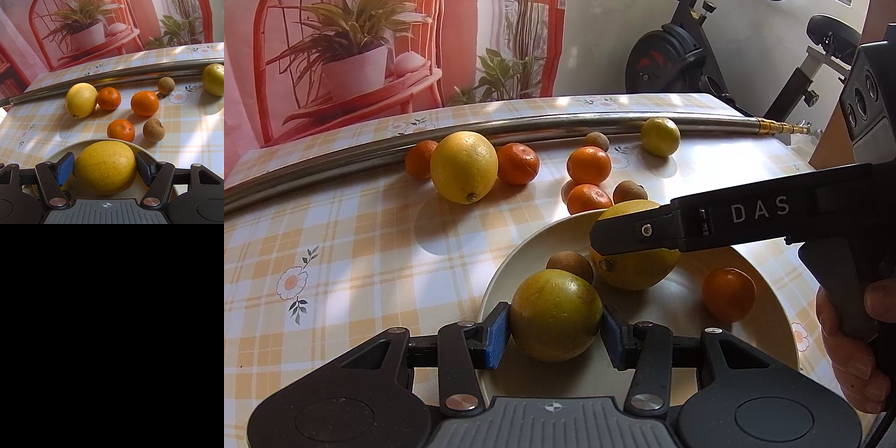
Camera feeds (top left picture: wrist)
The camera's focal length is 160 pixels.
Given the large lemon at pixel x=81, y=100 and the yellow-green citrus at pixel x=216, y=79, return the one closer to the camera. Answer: yellow-green citrus
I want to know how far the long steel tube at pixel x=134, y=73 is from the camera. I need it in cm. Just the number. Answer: 27
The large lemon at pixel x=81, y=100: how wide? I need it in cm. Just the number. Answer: 5
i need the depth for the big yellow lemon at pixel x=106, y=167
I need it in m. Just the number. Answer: 0.11
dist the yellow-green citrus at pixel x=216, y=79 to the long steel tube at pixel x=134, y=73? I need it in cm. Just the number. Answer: 14
